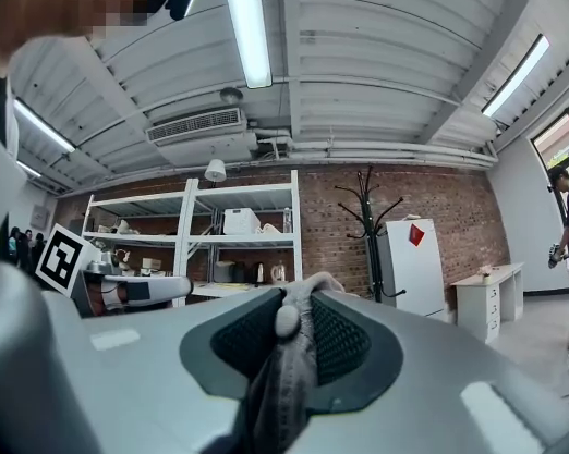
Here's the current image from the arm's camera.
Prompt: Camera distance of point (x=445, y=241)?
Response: 1.65 metres

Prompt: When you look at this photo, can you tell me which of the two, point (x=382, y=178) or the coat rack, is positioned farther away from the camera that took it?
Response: point (x=382, y=178)

